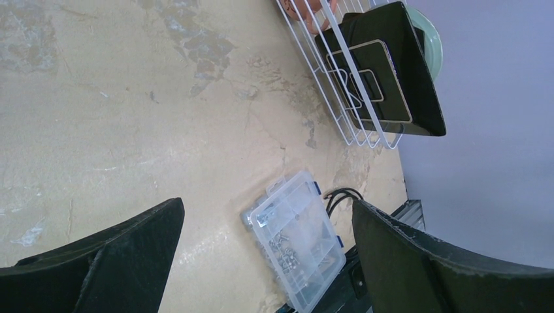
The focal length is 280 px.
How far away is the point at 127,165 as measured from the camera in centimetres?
33.0

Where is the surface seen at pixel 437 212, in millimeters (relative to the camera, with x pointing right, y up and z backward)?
(461, -160, -822)

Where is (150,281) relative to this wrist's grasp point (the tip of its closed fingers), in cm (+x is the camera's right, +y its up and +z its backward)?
(-4.4, -2.4, 3.8)

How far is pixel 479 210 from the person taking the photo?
2.430 feet

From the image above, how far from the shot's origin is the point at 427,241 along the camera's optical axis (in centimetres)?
8.9

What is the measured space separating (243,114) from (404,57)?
9.99 inches

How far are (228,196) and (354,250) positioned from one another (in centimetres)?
33.8

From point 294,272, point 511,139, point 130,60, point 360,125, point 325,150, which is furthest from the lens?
point 511,139

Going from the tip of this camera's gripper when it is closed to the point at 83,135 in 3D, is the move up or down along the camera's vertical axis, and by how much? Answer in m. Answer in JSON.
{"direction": "up", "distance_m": 0.048}

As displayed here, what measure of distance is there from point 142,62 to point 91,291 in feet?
1.110

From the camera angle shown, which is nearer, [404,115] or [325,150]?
[404,115]

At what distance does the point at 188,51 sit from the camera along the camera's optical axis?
1.291 feet

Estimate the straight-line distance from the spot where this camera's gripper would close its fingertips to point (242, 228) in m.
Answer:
0.299

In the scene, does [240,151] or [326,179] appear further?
[326,179]

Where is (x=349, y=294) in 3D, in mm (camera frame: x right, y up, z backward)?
(143, -285, -584)

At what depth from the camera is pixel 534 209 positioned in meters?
0.659

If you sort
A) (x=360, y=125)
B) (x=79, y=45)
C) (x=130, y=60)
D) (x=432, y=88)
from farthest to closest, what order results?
(x=360, y=125) → (x=432, y=88) → (x=130, y=60) → (x=79, y=45)

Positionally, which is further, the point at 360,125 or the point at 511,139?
the point at 511,139

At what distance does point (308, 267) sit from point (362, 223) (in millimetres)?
399

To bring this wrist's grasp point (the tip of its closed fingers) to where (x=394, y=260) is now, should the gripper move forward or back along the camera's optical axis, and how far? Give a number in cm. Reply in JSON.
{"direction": "back", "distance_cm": 5.5}

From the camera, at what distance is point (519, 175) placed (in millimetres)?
663

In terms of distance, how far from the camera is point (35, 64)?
0.281 m

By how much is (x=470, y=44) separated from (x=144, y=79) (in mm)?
726

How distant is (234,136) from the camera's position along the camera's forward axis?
1.423ft

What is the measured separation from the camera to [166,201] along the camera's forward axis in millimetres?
138

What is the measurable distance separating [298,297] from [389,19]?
0.446m

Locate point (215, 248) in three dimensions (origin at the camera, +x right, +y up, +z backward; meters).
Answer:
(-0.091, -0.129, -0.398)
